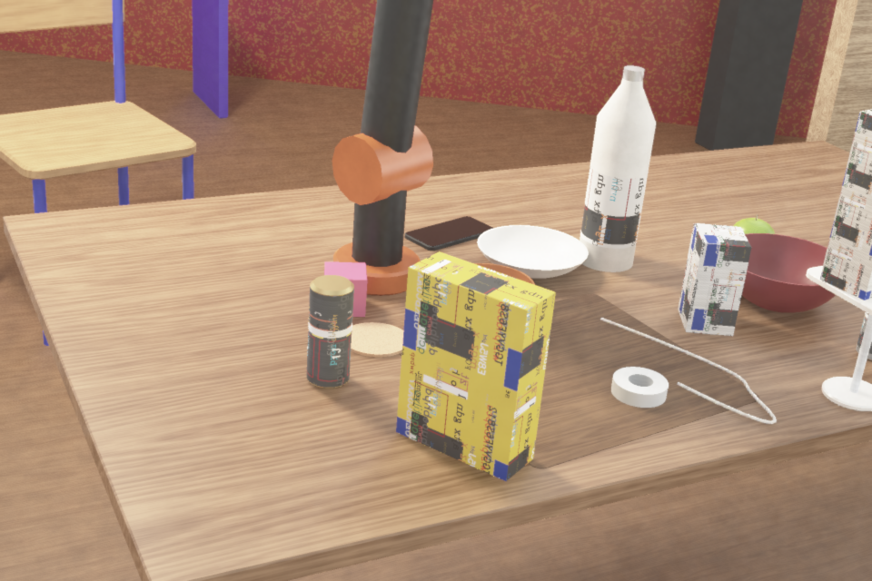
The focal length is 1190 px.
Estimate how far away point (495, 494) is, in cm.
128.9
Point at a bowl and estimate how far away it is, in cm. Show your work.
Pixel: (532, 250)
Opposite edges: (478, 242), (584, 260)
Span in the image = sqrt((584 - 478)^2 + (260 - 242)^2) = 108 px
True span ≈ 16.5 cm
Depth = focal length * true span / span in the image = 1190 * 16.5 / 108 = 181.8 cm
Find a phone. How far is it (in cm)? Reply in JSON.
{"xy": [448, 233], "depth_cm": 191.9}
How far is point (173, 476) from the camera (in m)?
1.273
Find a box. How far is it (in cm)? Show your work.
Pixel: (473, 363)
Opposite edges: (457, 459), (483, 267)
Span in the image = sqrt((483 - 457)^2 + (459 - 267)^2) = 194 px
True span ≈ 22.1 cm
Depth = focal length * true span / span in the image = 1190 * 22.1 / 194 = 135.6 cm
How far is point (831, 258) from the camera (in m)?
1.476
